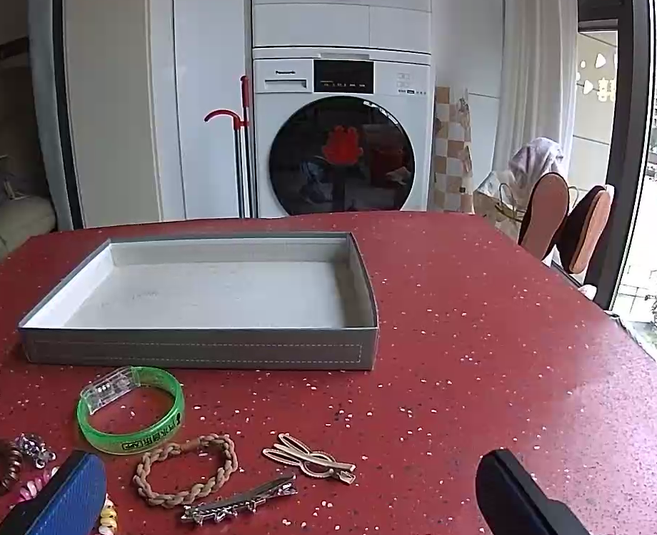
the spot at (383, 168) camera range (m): 1.47
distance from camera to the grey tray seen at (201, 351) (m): 0.30
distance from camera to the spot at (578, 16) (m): 1.08
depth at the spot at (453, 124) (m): 1.49
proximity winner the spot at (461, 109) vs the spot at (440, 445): spot at (440, 445)
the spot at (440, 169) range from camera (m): 1.54
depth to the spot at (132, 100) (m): 1.06
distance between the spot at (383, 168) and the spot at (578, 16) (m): 0.89
